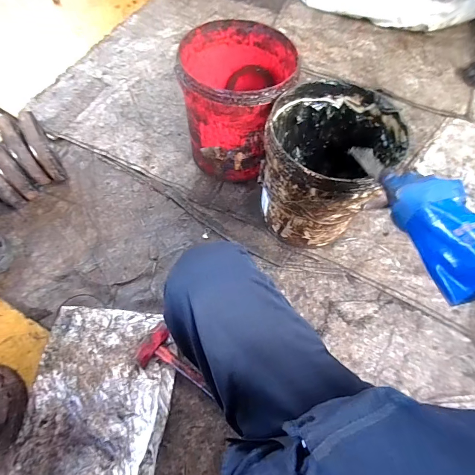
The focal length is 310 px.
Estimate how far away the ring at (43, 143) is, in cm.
90.7
